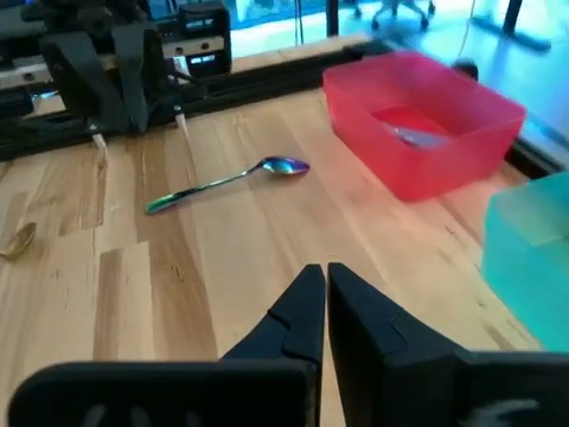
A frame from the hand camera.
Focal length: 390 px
depth check: pixel column 534, row 71 vs pixel column 392, row 240, which is farther
pixel column 534, row 71
What's the depth of pixel column 42, row 359 in this frame? Report lengths in centimetres. Digits only.
27.7
Tell me the distance from the viewpoint to pixel column 563, row 58. Report lengths in centimetres. Digits only.
244.9
What is the depth value of pixel column 525, row 247? Report lengths in centimetres. Digits only.
23.0
Please tell me the depth of pixel column 400, row 267 as seen from the camera. Report lengths in centimetres. Digits only.
30.7
